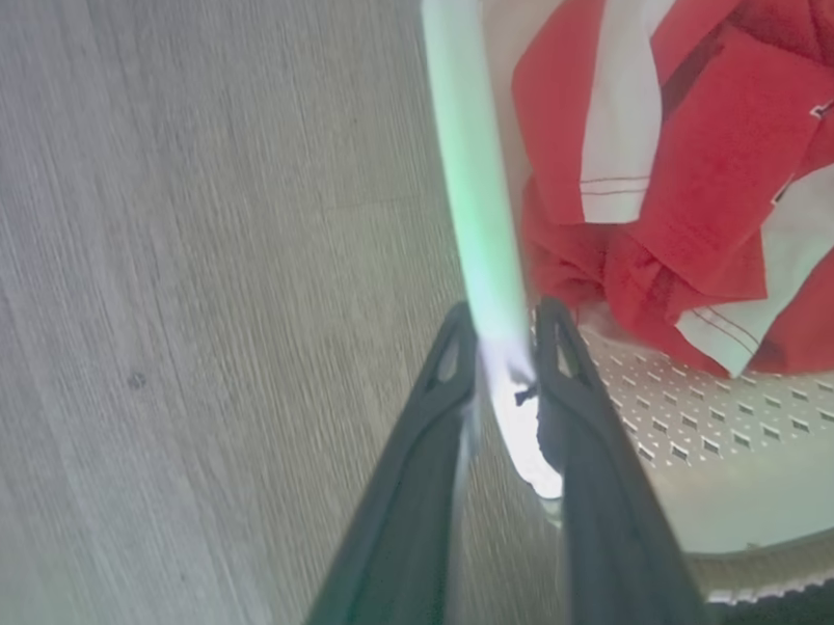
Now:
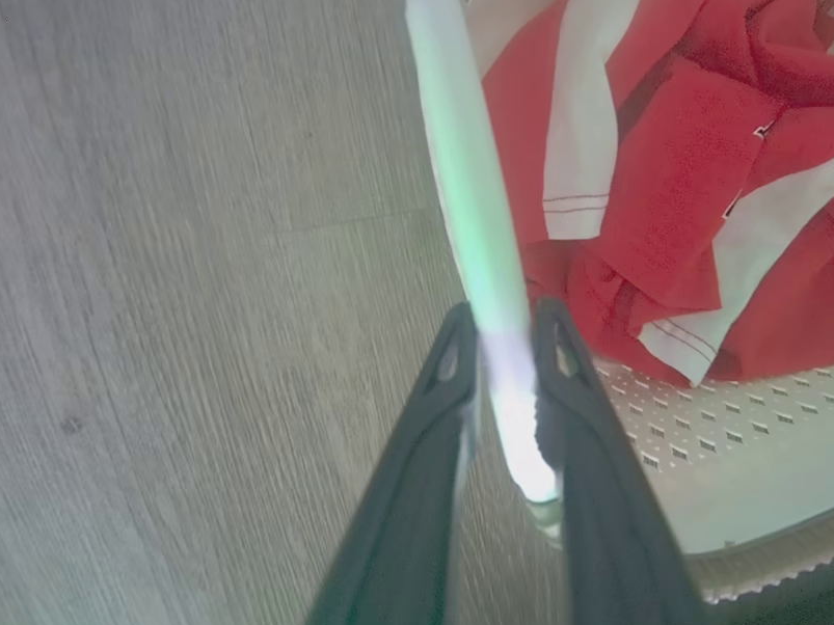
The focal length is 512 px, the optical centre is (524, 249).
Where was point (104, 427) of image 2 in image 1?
[165, 383]
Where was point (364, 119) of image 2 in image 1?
[403, 107]
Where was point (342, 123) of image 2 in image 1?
[383, 110]
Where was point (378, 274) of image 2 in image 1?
[413, 250]
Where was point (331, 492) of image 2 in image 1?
[365, 454]
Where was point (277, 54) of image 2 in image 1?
[327, 48]
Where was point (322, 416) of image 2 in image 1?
[359, 382]
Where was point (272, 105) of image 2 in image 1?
[322, 94]
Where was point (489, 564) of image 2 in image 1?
[511, 534]
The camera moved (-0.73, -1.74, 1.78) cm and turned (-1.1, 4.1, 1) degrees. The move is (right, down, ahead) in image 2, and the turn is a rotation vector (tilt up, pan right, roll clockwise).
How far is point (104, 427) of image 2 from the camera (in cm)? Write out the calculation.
In image 1: (165, 383)
Lens distortion: too large to triangulate
Depth ≈ 26.4 cm
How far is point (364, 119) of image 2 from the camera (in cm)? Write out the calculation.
In image 1: (403, 107)
Lens distortion: small
Without the rotation = (403, 107) rotated by (1.1, -4.1, -1) degrees = (360, 96)
Parallax in y = 96 - 119 = -23 px
Pixels from centre = 96 - 249 = -153 px
Depth = (focal length × move down - pixels from centre × move ahead) / parallax = (512 × (-1.74) - (-153) × 1.78) / (-23) = (-890.88 - (-272.34)) / (-23) = -618.54 / (-23) = 26.9 cm
